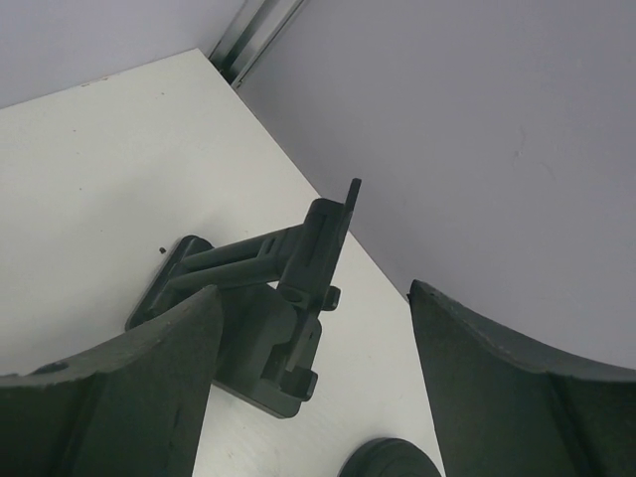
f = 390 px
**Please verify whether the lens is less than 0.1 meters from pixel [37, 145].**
no

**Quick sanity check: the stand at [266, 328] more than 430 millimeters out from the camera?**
no

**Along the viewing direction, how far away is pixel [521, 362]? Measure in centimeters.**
7.2 centimeters or so.

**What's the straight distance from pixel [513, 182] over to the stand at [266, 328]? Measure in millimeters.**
roughly 222 millimeters

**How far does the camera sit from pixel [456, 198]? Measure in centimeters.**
About 33.5 centimeters.

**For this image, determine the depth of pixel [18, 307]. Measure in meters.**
Estimated at 0.175 meters.

